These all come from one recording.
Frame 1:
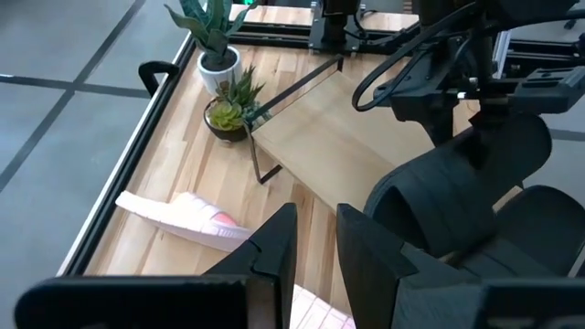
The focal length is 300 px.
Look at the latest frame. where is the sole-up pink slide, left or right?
Left
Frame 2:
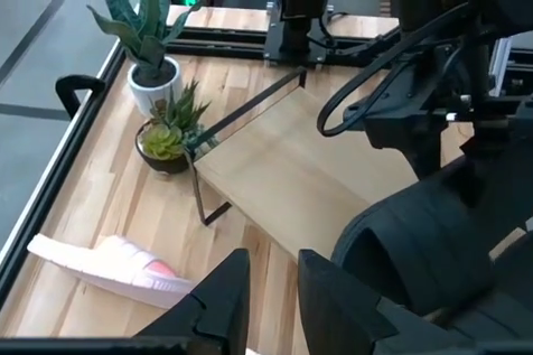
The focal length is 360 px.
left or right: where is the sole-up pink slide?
Left
